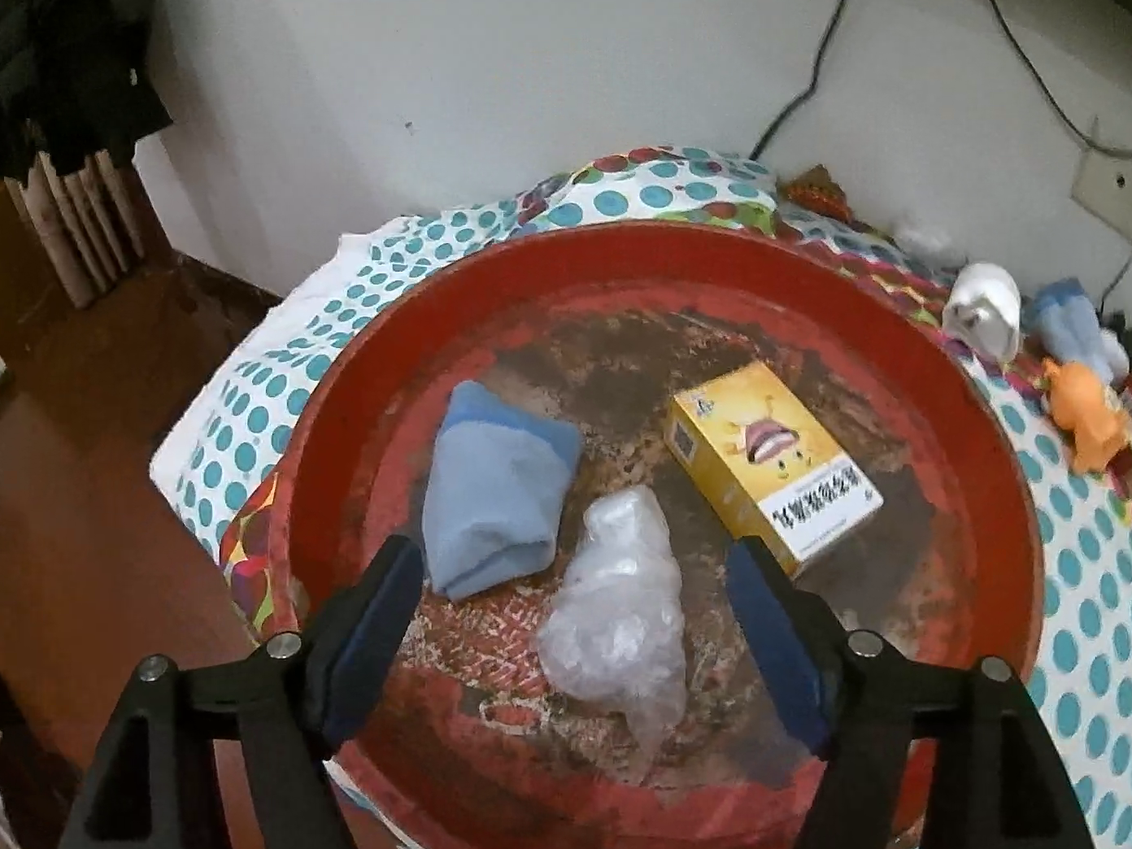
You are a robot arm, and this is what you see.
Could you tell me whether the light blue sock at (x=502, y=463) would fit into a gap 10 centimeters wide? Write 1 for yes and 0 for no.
1

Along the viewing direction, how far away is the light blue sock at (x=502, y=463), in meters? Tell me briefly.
The light blue sock at (x=502, y=463) appears at a camera distance of 0.169 meters.

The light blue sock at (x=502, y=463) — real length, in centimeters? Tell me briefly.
The longest side of the light blue sock at (x=502, y=463) is approximately 7.1 centimeters.

